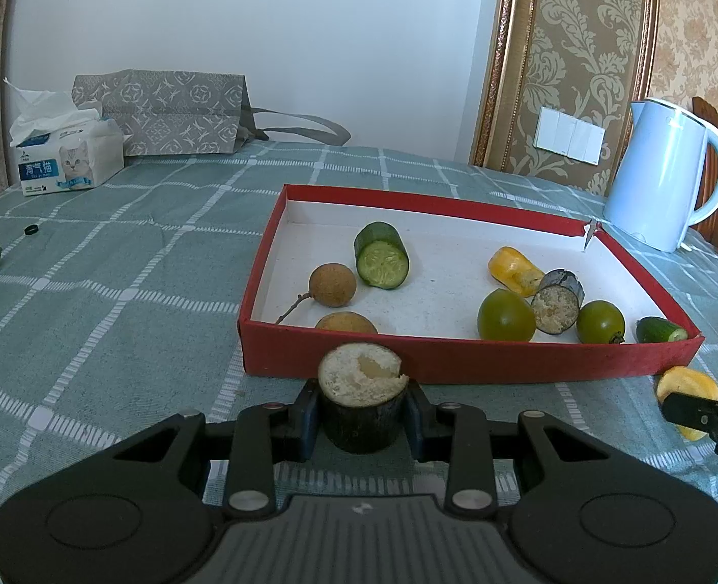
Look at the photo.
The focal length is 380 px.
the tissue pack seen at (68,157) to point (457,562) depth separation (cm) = 29
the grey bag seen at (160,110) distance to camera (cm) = 44
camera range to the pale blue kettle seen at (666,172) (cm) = 42
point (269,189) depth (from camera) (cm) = 40
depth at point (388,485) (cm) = 13
